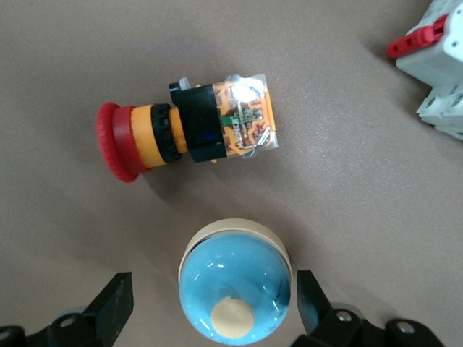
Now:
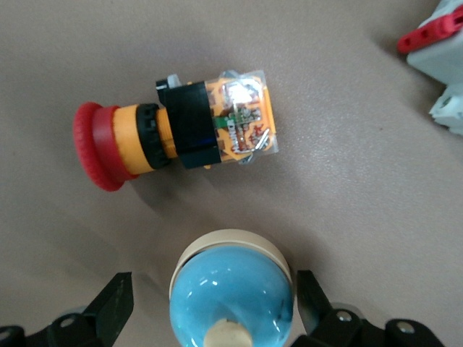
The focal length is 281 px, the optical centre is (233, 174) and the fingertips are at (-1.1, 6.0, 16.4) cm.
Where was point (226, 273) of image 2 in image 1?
[230, 257]
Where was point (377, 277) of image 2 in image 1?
[369, 263]
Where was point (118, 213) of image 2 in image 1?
[131, 203]
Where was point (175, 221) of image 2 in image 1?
[184, 211]
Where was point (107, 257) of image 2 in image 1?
[120, 244]
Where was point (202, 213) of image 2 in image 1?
[209, 203]
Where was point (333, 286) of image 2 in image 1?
[328, 271]
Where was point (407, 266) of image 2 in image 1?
[396, 253]
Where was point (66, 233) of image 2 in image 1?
[81, 222]
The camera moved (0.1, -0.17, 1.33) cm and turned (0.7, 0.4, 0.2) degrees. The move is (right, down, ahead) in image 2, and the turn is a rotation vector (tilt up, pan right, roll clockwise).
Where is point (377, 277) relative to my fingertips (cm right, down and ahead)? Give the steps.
Match in image 1: (369, 263)
Lens distortion: small
With the camera's turn undone = (369, 263) rotated by (-0.7, -0.4, -0.2) degrees = (367, 266)
Disparity in y = 266 - 277 = -11 px
Pixels from centre = 266 - 174 = 92 px
Depth = (focal length * move down - pixels from centre * move ahead) / disparity = (281 * (-0.17) - 92 * 1.33) / (-11) = (-47.77 - 122.36) / (-11) = -170.13 / (-11) = 15.5 cm
Right of the camera: about 8.1 cm
Down from the camera: about 5.7 cm
From the fingertips = (right, down, depth) - fingertips = (8.1, 5.7, 15.5) - (-1.1, 6.0, 16.4) = (9.2, -0.3, -0.9) cm
Between the fingers? no
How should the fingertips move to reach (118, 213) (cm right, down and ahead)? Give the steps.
Match in image 1: (131, 203)
Lens distortion: small
With the camera's turn undone = (131, 203) rotated by (-0.7, -0.4, -0.2) degrees = (129, 207)
Disparity in x = 129 - 118 = 11 px
Pixels from centre = 129 - 233 = -104 px
Depth = (focal length * move right - pixels from centre * move ahead) / disparity = (281 * 0.1 - (-104) * 1.33) / 11 = (28.1 - (-138.32)) / 11 = 166.42 / 11 = 15.1 cm
Right of the camera = (x - centre x) * depth / focal length = (118 - 233) * 15.1 / 281 = -6.2 cm
Down from the camera = (y - centre y) * depth / focal length = (213 - 174) * 15.1 / 281 = 2.1 cm
From the fingertips = (right, down, depth) - fingertips = (-6.2, 2.1, 15.1) - (-1.1, 6.0, 16.4) = (-5.1, -3.9, -1.3) cm
Between the fingers? no
